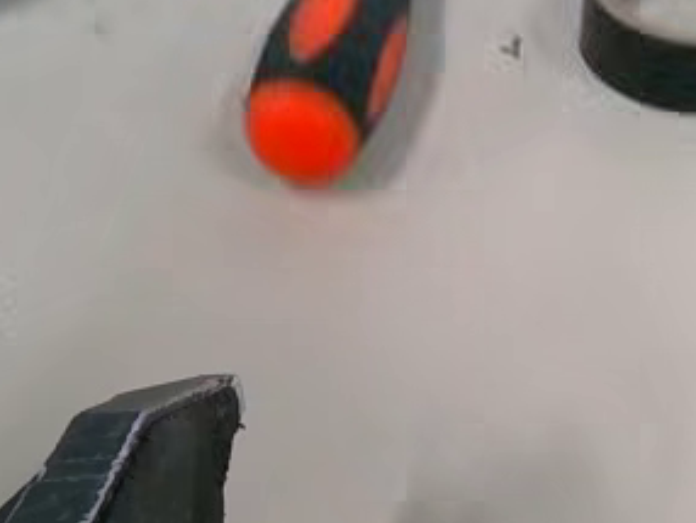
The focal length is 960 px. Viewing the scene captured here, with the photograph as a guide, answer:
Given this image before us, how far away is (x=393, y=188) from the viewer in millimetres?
202

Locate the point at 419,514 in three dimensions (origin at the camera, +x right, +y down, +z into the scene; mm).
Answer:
(11, 40, 150)

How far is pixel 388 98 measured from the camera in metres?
0.217

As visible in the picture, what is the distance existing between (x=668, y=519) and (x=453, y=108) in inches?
4.23

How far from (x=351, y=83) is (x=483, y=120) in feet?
0.097

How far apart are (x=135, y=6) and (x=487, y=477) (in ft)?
0.513

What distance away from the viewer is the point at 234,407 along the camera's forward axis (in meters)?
0.105

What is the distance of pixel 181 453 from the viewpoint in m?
0.083

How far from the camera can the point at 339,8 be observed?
219mm

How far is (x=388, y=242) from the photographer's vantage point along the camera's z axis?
19.2 centimetres

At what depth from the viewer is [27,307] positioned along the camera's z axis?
190 millimetres

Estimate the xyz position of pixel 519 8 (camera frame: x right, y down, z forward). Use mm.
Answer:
(42, -61, 237)

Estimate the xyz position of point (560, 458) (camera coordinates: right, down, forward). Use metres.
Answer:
(0.035, 0.032, 0.154)

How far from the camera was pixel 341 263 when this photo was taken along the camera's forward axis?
190 millimetres

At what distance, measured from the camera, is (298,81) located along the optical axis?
0.204m
